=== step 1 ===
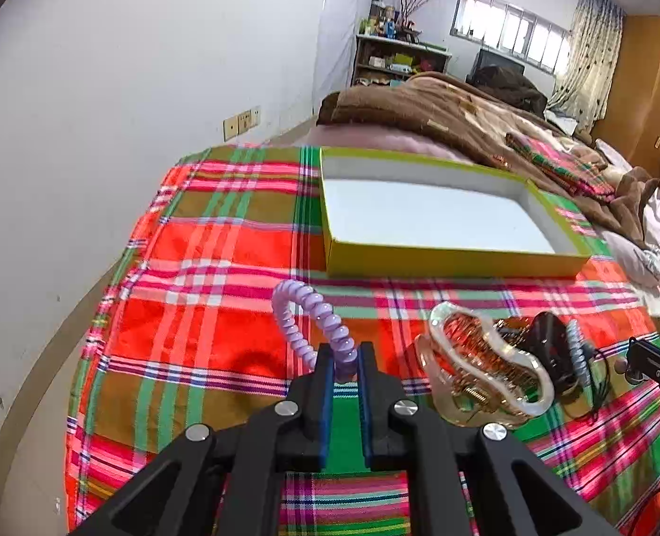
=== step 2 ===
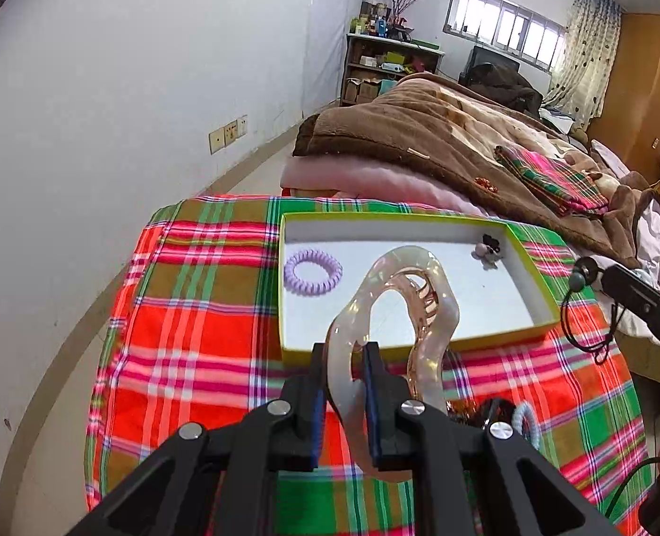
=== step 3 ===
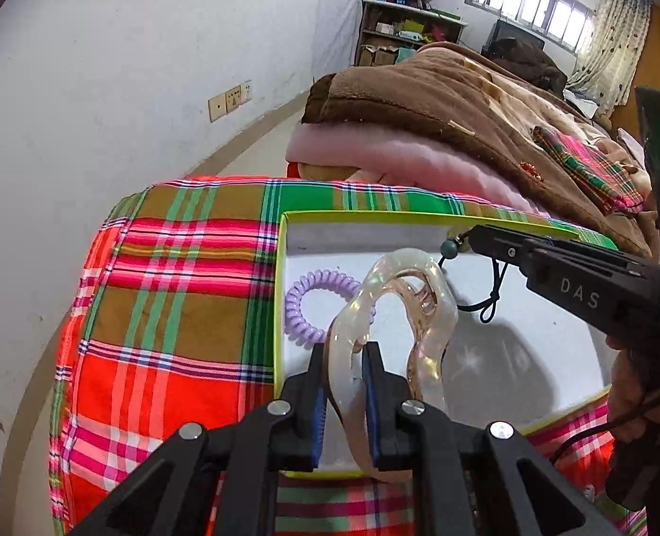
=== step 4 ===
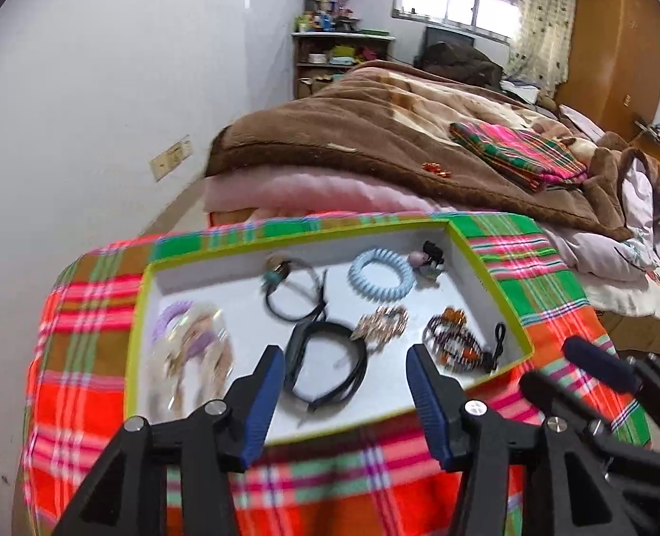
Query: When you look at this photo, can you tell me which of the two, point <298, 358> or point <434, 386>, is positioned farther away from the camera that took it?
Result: Point <298, 358>.
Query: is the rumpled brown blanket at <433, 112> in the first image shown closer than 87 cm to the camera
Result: Yes.
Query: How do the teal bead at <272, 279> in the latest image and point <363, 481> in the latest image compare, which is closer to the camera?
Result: Point <363, 481> in the latest image.
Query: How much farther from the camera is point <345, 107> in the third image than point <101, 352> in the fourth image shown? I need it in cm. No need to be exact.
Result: 17 cm.
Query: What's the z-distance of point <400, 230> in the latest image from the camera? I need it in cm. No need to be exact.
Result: 26 cm.
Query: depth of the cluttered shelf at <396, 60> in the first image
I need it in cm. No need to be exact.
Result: 185 cm.
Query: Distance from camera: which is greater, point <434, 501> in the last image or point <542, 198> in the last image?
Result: Point <542, 198> in the last image.
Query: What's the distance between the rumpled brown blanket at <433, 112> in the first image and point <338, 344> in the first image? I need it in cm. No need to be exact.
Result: 57 cm.
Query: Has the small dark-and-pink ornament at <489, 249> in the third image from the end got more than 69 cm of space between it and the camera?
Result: No.
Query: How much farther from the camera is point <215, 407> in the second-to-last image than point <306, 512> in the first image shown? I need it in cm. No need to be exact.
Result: 4 cm.
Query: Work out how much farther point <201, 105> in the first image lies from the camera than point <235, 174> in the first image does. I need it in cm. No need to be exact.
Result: 55 cm.
